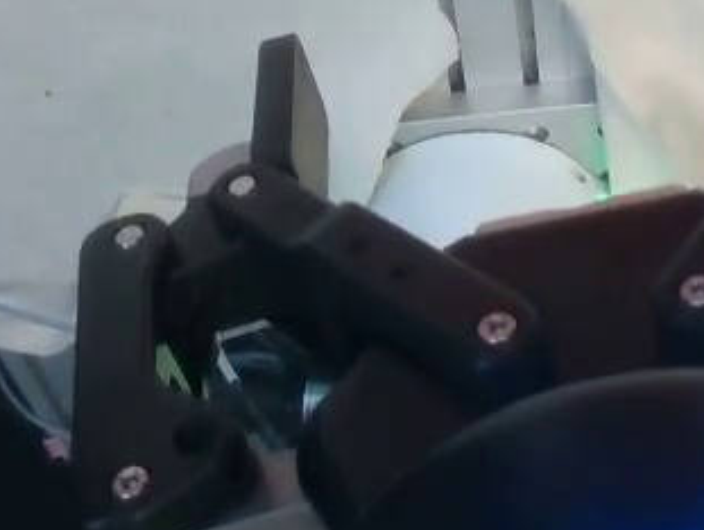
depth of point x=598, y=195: 29.8 in
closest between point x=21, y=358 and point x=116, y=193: Point x=116, y=193
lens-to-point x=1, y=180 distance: 31.8 in
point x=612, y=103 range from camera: 28.2 in
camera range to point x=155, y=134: 30.5 in
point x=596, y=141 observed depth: 29.2 in
